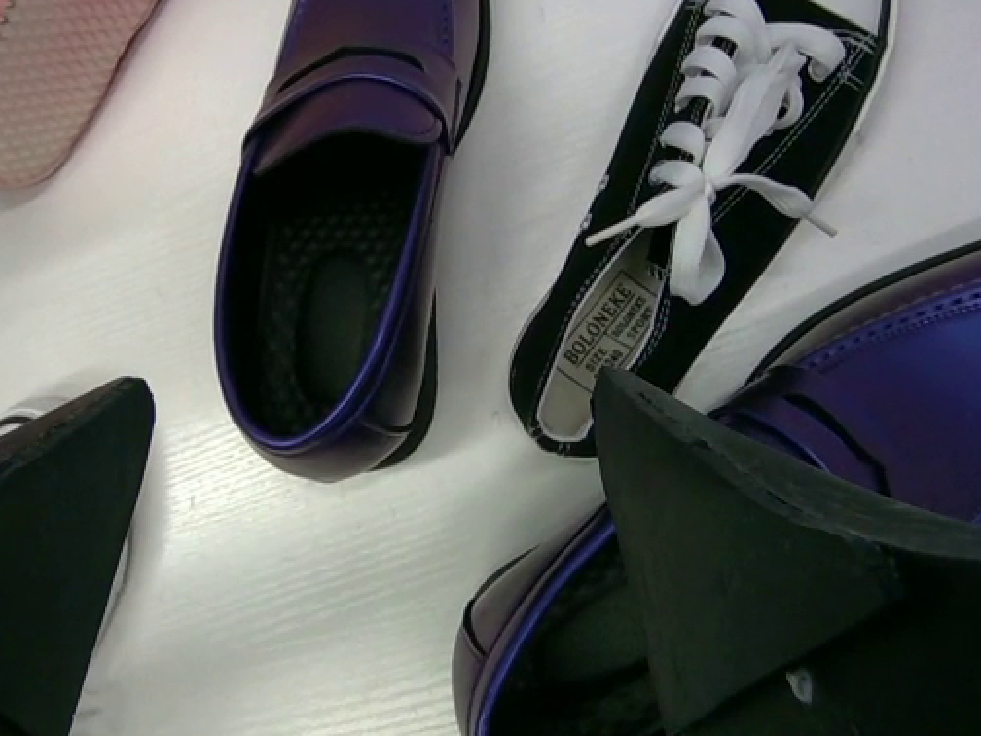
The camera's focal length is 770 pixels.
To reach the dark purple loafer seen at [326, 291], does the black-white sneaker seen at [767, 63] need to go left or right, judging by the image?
left
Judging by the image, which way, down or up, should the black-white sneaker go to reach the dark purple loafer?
down
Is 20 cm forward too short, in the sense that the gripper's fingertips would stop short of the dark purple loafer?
no
